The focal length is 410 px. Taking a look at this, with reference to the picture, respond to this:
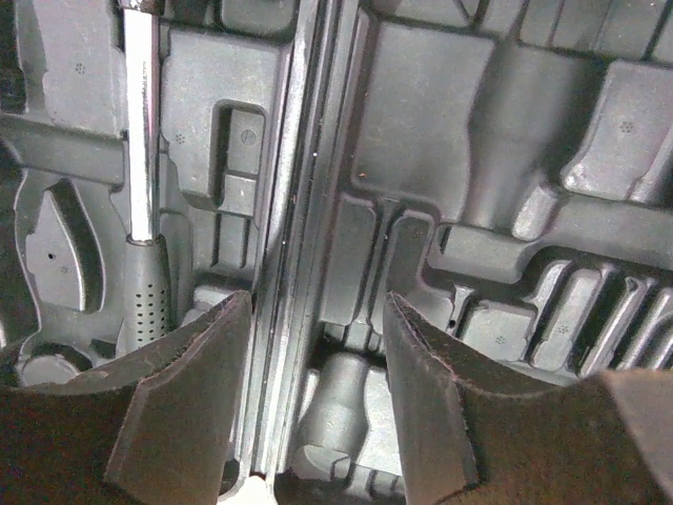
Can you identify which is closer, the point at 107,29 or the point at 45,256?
the point at 107,29

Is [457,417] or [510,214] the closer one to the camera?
[457,417]

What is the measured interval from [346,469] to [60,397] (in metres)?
0.194

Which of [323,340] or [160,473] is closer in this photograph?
[160,473]

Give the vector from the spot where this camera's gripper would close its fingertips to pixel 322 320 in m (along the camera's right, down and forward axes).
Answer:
(0.002, 0.008, 0.013)

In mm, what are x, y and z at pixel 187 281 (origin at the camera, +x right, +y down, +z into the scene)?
(-64, 14, 180)

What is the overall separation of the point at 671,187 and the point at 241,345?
152 millimetres

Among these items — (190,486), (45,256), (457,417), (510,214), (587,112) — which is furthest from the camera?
(45,256)

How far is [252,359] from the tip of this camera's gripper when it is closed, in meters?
0.041

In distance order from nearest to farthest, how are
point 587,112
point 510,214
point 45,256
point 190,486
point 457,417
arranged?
1. point 457,417
2. point 190,486
3. point 587,112
4. point 510,214
5. point 45,256

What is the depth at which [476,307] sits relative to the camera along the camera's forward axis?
0.495 ft

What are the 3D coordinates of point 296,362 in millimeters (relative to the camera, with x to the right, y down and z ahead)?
(-15, 45, 164)

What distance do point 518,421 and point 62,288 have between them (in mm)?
191

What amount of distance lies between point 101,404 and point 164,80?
11.1 cm

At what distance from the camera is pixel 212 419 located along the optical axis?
104 mm

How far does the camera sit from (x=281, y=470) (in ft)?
0.618

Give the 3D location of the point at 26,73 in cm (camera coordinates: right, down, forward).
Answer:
(-11.2, -6.5, 14.8)

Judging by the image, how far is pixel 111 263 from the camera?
18.1 centimetres

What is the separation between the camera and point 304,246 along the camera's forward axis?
0.477ft

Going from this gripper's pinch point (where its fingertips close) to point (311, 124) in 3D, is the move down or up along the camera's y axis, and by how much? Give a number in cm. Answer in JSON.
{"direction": "up", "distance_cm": 5.9}

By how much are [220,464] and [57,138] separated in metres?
0.144

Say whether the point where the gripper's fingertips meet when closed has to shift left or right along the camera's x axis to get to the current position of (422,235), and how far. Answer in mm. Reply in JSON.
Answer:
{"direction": "right", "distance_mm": 37}

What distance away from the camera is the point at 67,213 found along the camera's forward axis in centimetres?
16.7

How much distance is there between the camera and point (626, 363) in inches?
5.90

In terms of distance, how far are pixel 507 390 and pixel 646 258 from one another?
121 millimetres

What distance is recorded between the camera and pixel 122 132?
0.141 metres

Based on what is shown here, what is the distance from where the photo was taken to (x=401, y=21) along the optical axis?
12.9 cm
